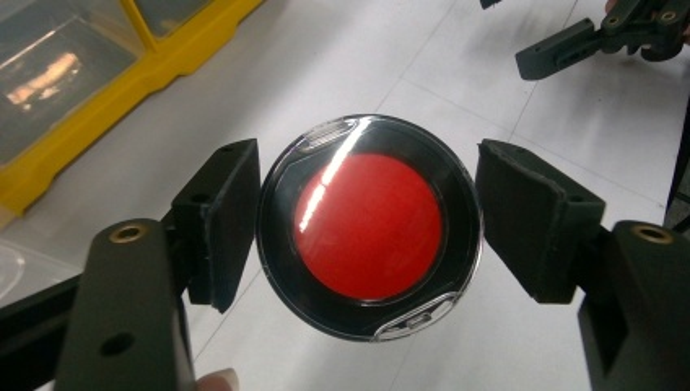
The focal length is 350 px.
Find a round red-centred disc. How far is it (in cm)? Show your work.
Pixel: (366, 214)
Edge pixels: (295, 226), (441, 226)
Size in pixels = 441 - 295 = 146 px
Physical size ≈ 3.7 cm
Depth = focal length × physical size / size in pixels = 350 × 3.7 / 146 = 8.9 cm
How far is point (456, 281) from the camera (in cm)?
8.7
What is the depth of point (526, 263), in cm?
8.7
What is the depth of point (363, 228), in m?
0.088
